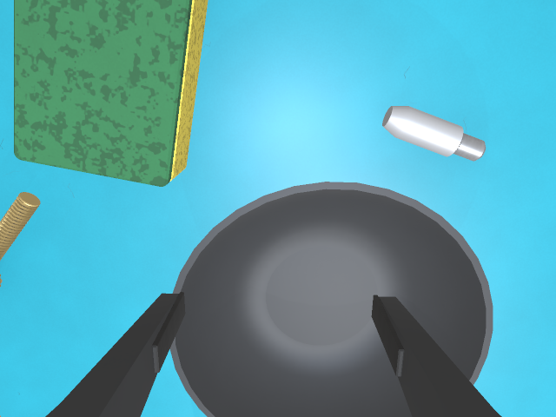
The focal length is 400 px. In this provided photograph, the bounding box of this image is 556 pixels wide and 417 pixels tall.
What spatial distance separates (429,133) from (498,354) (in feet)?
0.45

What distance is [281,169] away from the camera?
19.4 cm

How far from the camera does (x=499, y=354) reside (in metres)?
0.22

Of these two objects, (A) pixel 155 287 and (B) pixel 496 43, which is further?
(A) pixel 155 287

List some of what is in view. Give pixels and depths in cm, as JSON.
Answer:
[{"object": "bowl", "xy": [314, 302], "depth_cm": 21.1}, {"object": "sponge", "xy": [107, 85], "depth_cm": 14.9}, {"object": "plug", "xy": [432, 133], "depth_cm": 17.3}]

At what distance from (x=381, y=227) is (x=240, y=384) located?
0.354ft

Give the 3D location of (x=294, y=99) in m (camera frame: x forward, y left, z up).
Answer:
(0.184, -0.007, 0.050)

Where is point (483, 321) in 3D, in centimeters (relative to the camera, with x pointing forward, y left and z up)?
(17.4, -8.9, -4.9)

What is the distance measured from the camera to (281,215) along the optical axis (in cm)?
18.3

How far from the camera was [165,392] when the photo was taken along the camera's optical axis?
0.23m

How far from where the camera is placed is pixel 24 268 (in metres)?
0.21

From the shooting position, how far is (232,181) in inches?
7.71

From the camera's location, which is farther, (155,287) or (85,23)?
(155,287)

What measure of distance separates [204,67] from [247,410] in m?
0.17

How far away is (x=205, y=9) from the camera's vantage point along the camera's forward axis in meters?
0.17

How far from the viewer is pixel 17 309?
218mm

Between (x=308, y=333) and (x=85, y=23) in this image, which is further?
(x=308, y=333)

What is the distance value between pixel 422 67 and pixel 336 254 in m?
0.10
